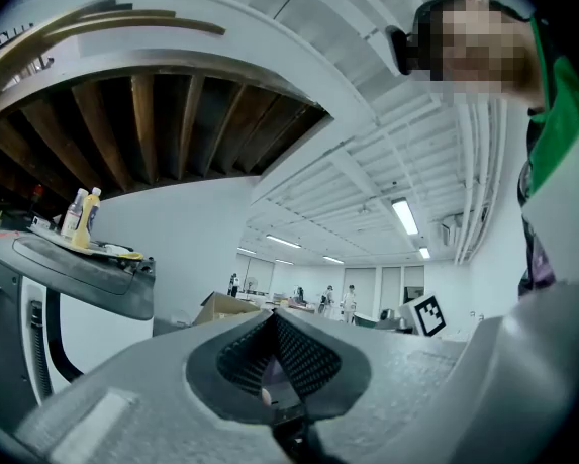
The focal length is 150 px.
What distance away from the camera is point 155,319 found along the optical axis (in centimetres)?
99.5

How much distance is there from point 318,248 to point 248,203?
3.313 meters

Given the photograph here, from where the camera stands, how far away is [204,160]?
121.0 cm

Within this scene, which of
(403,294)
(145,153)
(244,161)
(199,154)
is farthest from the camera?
(403,294)

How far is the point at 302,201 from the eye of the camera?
8.721ft

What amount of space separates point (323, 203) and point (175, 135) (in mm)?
2319

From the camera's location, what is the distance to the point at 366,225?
3030 mm

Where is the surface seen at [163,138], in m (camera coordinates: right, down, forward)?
(-0.888, -0.679, 0.775)

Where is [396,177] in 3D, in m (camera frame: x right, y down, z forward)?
(1.395, -0.698, 1.726)

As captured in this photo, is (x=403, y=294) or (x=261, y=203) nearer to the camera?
(x=261, y=203)

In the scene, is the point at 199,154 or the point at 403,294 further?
the point at 403,294

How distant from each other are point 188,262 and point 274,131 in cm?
149.8

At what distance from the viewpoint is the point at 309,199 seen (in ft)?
8.452

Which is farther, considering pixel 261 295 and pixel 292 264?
pixel 292 264

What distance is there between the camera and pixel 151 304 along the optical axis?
35.2 centimetres

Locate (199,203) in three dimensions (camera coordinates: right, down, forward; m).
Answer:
(-0.962, -0.309, 1.458)

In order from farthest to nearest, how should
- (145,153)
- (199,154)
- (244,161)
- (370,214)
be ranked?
(370,214) > (244,161) > (199,154) > (145,153)

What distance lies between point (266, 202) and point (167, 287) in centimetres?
204.6

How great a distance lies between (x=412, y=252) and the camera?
3.552 metres

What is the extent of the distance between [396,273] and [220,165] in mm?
5736

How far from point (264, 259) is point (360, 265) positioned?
341.7 centimetres

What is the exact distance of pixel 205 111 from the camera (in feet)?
2.476

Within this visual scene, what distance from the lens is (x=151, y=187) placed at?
112.0 centimetres
